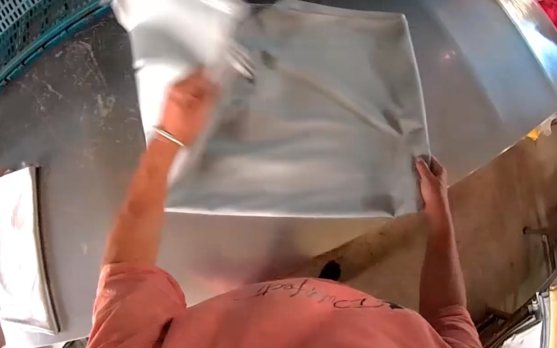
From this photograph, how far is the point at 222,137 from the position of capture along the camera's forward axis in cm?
54.8

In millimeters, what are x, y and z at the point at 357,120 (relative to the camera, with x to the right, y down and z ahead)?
(162, -110, 555)

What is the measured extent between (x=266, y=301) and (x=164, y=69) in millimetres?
411

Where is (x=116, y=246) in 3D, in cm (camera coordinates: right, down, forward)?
(-19.5, 8.6, 28.9)

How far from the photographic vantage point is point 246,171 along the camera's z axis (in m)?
0.53

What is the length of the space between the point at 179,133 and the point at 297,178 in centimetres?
25.3

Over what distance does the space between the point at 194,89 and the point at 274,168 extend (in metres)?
0.24

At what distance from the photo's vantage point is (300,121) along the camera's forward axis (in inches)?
22.00

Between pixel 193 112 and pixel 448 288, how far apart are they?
0.45 metres

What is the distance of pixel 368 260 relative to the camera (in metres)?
1.31

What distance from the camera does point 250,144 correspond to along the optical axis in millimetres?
547

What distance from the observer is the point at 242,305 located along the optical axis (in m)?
0.25

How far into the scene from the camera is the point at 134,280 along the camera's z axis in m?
0.26

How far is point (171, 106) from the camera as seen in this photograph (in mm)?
340

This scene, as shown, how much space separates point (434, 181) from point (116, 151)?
651 millimetres

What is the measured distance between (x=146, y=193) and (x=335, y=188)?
336 mm

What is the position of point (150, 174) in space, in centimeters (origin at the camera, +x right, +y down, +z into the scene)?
(-16.9, 0.0, 34.6)

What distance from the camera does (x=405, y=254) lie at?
1.23 m
